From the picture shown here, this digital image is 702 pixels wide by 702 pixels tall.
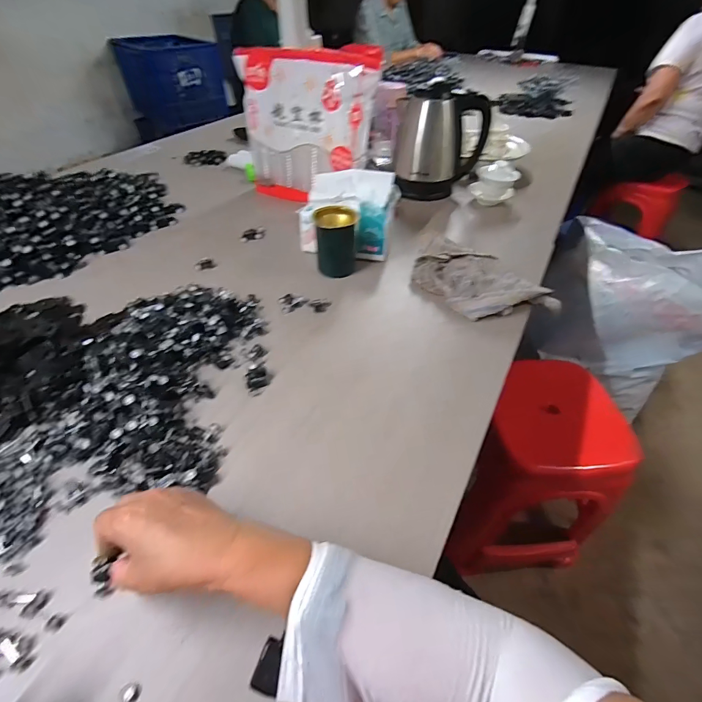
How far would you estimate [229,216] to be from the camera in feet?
2.672

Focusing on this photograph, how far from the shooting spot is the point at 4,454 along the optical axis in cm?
39.4

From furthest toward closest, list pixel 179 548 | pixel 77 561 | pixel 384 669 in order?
pixel 77 561 > pixel 179 548 > pixel 384 669

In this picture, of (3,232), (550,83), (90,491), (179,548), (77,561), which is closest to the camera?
(179,548)

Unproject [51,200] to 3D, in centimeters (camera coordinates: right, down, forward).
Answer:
(-58.0, -29.2, 70.0)

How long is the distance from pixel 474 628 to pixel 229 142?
1.345 metres

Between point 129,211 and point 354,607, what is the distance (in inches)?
32.02

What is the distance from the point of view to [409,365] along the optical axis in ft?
1.660

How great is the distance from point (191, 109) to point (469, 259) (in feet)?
8.391

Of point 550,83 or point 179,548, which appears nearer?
point 179,548

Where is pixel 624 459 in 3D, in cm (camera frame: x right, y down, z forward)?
(53.1, 21.1, 70.4)

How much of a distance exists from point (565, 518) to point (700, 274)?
0.747m

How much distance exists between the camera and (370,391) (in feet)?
1.559

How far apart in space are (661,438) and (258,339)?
4.704 feet

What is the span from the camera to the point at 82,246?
2.204 ft

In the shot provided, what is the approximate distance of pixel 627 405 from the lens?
98.6 cm

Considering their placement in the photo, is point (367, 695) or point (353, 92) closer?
point (367, 695)

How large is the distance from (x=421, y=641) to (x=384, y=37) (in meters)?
2.927

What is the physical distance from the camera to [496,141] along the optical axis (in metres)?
0.928

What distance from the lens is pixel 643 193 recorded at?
175.7 centimetres

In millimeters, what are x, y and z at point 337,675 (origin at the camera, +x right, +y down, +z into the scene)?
(-9, 220, 245)

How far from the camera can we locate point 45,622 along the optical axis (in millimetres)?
304

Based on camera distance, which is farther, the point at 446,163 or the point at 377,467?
the point at 446,163
